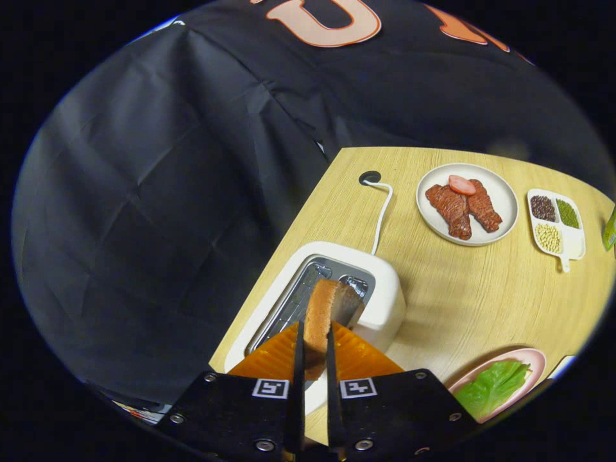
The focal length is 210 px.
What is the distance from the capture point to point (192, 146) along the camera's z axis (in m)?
0.630

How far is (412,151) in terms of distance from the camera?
18.37 inches

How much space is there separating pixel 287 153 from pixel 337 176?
0.363 meters

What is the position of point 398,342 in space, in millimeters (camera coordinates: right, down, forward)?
(133, 187, 248)

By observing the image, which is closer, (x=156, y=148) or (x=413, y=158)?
(x=413, y=158)

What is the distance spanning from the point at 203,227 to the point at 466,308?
0.801 m

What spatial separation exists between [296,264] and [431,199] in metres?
0.293

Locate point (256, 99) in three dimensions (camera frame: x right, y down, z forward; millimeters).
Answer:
(-204, -587, 650)

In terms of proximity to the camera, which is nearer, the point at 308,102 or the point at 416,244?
the point at 416,244

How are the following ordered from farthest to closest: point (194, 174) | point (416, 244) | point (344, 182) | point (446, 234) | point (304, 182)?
1. point (304, 182)
2. point (194, 174)
3. point (344, 182)
4. point (416, 244)
5. point (446, 234)

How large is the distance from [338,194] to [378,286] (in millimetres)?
381

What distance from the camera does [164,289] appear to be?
60.0cm

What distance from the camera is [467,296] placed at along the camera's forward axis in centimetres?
23.2

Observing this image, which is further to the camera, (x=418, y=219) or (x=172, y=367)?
(x=172, y=367)

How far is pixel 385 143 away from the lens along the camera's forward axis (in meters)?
0.679

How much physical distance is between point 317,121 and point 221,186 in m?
0.470

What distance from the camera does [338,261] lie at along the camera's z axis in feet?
0.648

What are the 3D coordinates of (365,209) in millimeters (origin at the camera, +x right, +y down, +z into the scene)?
(121, -53, 434)

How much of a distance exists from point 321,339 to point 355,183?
0.451 metres

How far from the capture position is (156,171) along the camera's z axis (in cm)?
55.5

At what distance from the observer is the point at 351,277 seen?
7.12 inches

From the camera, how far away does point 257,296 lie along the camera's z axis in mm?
453

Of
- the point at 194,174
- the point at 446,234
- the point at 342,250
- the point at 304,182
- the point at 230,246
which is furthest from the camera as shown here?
the point at 304,182
